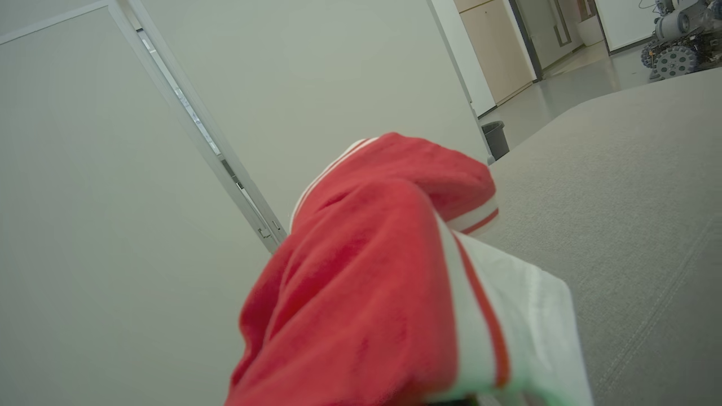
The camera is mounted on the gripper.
<question>What's the depth of the spot at pixel [299, 84] in this frame, in inches?</question>
<answer>About 36.5 inches.</answer>
<question>Any idea how far the spot at pixel [133, 268] is from the spot at pixel [607, 14], in inches?</question>
<answer>About 163.4 inches.</answer>
<question>What depth does the camera see the spot at pixel [84, 137] at, in inches?</question>
<answer>About 27.8 inches.</answer>
<question>camera to the spot at pixel [228, 35] distance pls
Answer in inches.</question>
<answer>About 32.9 inches.</answer>
<question>how far between the spot at pixel [299, 84] and the spot at pixel [228, 35]
Answer in inches.</question>
<answer>About 9.9 inches.</answer>
